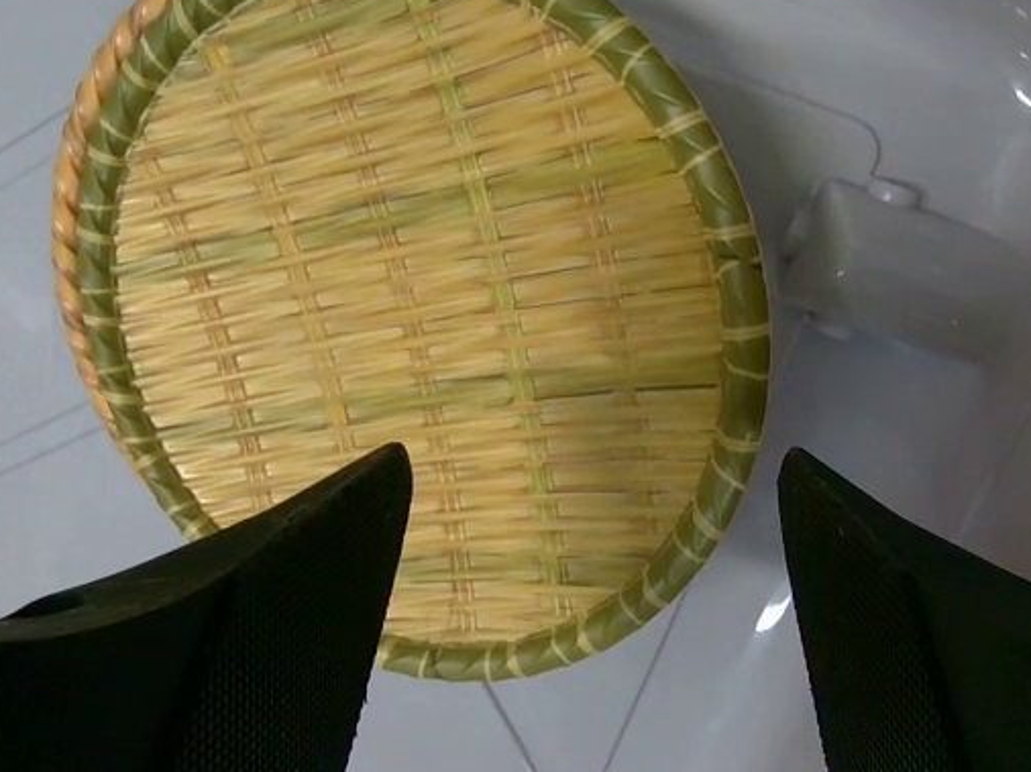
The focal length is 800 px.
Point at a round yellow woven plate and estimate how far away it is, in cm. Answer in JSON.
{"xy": [412, 284], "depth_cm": 18.6}
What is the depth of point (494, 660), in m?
0.196
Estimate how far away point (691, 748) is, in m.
0.232
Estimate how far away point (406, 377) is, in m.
0.193
